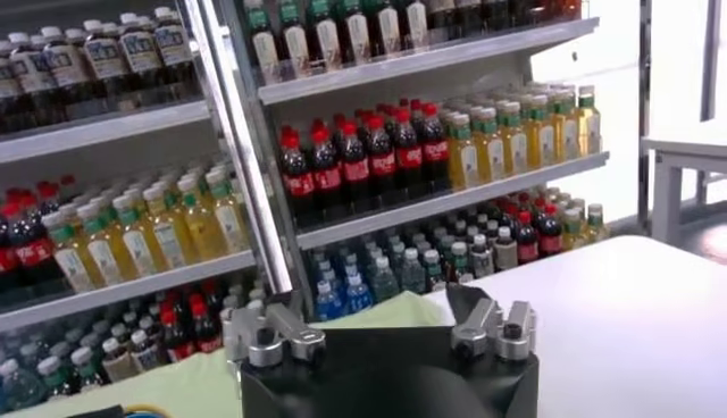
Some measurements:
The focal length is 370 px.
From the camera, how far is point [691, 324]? About 0.315 meters.
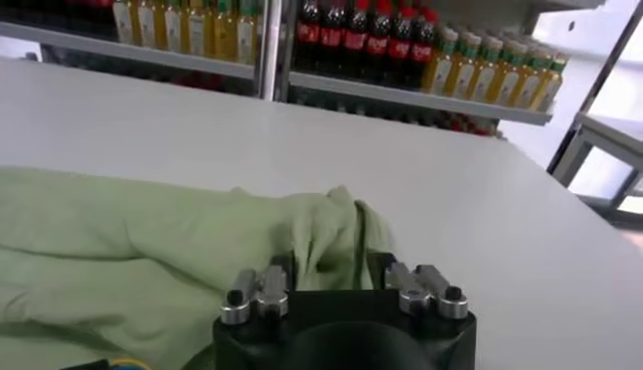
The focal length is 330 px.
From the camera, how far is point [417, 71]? About 1.062 meters.
